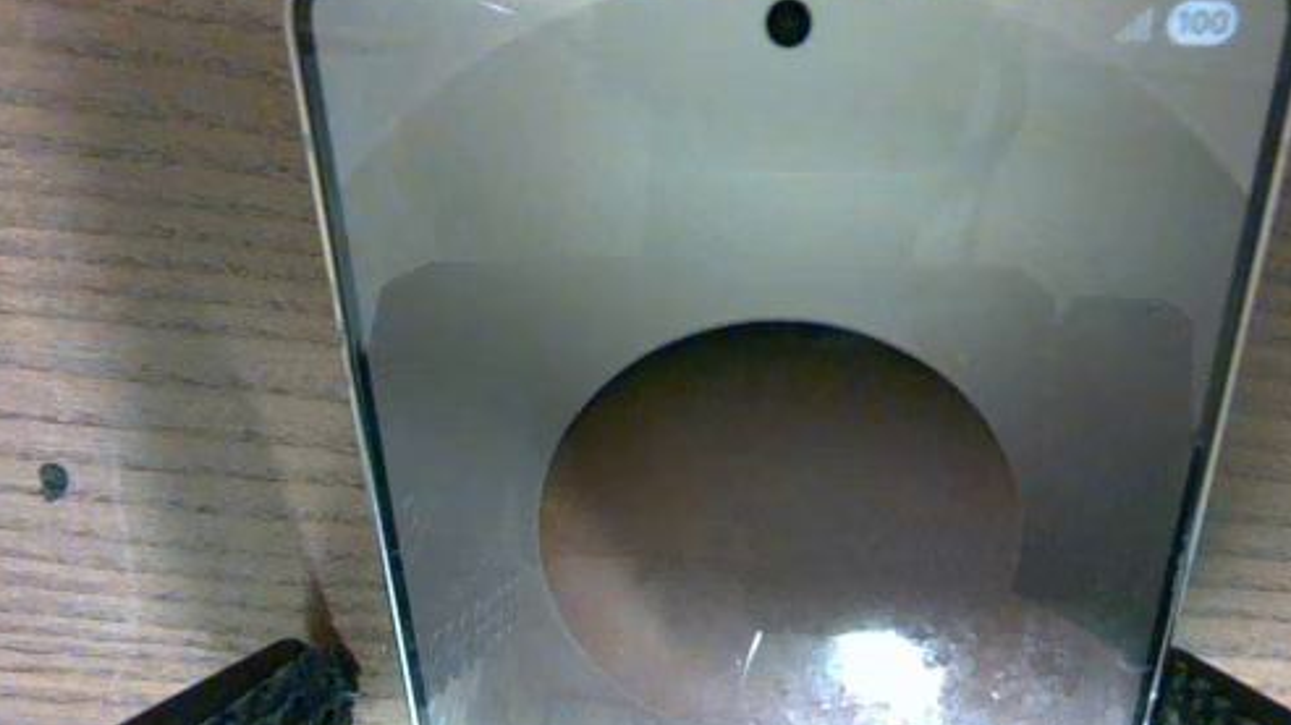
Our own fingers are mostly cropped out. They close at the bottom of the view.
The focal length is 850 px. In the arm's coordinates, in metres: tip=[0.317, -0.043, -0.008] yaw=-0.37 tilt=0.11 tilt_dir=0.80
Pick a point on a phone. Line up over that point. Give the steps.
Phone: at (792, 393)
Where the gripper would land: (726, 690)
Error right in the picture ≈ 0.006 m
Error up in the picture ≈ 0.037 m
Picture right, in the arm's axes = (cos(yaw), sin(yaw)) = (cos(-0.37), sin(-0.37)) = (0.932, -0.362)
Picture up, in the arm's axes = (-sin(yaw), cos(yaw)) = (0.362, 0.932)
Move = error right × picture right + error up × picture up = 0.006 × (0.932, -0.362) + 0.037 × (0.362, 0.932) = (0.019, 0.032) m
Target = tip + move = (0.317, -0.043) + (0.019, 0.032) = (0.336, -0.011) m
Distance to move = √(0.019² + 0.032²) = 0.037 m
Lined up before moving (within 0.02 m)? 0.037 ≥ 0.02, so no
